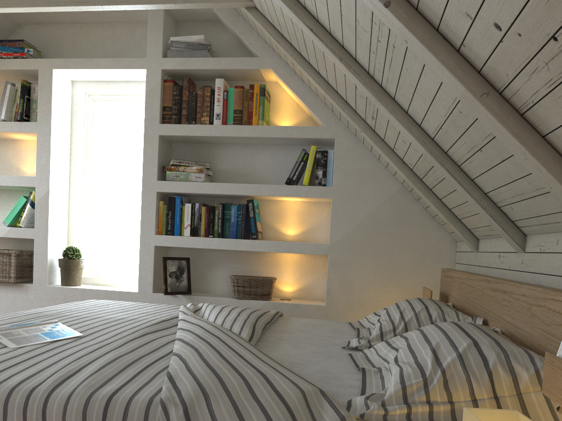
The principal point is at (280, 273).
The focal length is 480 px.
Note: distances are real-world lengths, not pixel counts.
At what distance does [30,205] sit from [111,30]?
4.03 ft

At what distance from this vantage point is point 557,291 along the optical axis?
3.39ft

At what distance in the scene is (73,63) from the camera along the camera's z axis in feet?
9.55

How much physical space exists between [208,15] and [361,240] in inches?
64.5

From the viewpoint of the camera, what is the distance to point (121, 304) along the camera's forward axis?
2.30 m

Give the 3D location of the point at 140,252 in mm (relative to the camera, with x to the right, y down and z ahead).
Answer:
(-846, -125, 2900)

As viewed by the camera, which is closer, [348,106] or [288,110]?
[348,106]

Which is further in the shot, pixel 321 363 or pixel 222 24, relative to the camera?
pixel 222 24

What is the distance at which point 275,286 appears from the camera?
299cm

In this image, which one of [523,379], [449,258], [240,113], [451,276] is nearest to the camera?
[523,379]

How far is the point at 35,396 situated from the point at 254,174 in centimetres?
220

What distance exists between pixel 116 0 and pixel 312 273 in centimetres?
175

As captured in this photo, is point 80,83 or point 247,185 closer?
point 247,185

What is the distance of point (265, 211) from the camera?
2977 mm

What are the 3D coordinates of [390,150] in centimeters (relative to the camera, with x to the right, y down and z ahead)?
(49, -56, 218)

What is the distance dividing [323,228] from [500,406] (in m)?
2.05

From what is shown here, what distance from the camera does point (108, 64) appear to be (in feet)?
9.44

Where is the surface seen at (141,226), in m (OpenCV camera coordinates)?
(-0.84, -0.28, 2.89)

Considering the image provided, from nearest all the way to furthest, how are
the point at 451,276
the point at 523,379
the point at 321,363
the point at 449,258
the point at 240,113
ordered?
the point at 523,379 < the point at 321,363 < the point at 451,276 < the point at 449,258 < the point at 240,113

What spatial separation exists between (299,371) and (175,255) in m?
1.98

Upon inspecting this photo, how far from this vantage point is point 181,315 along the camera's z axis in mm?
1856

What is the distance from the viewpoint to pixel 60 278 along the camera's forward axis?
3134mm

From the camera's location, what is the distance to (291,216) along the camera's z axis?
9.69 feet
